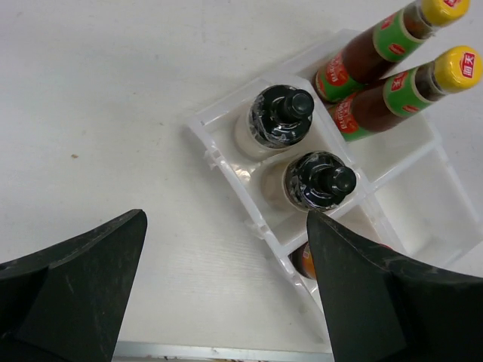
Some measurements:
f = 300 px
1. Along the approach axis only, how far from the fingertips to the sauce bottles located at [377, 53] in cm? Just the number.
19.1
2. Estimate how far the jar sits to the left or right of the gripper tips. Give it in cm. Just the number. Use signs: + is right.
8.2
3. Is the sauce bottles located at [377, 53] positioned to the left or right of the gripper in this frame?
right
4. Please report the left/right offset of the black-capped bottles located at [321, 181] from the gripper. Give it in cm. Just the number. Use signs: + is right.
8.0
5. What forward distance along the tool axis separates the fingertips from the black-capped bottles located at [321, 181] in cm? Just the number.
8.6
